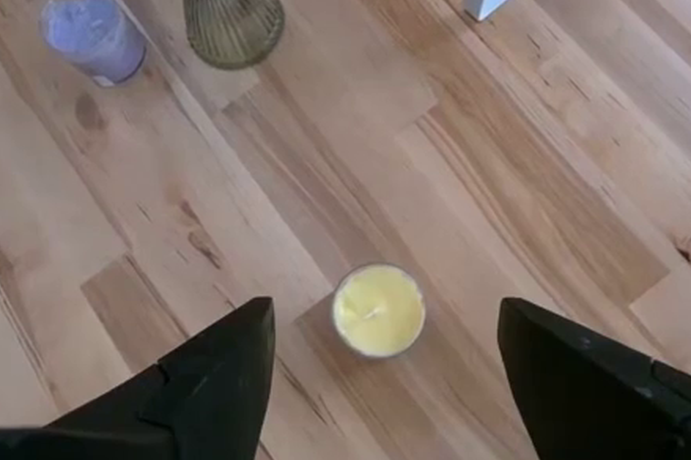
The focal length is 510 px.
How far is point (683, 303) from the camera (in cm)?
29.7
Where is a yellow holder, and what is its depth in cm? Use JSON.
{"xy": [380, 311], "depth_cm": 27.6}
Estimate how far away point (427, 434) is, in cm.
29.5
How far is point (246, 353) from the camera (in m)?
0.082
